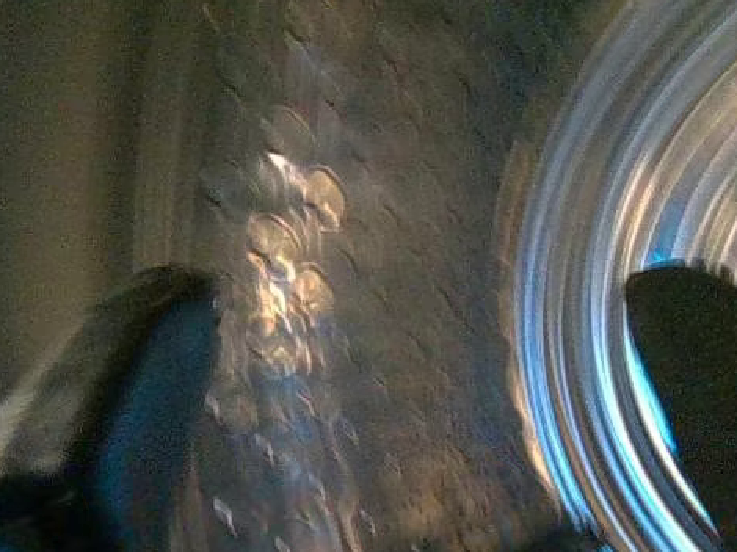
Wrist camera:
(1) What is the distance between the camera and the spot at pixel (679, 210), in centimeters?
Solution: 47.9 cm from the camera.
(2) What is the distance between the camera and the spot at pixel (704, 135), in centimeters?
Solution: 46.3 cm from the camera.
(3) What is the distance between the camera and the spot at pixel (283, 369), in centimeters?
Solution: 39.3 cm from the camera.
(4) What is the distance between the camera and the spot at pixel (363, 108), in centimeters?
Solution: 39.6 cm from the camera.
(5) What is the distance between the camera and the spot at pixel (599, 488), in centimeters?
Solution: 46.7 cm from the camera.
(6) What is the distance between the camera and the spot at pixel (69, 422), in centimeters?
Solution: 6.1 cm from the camera.
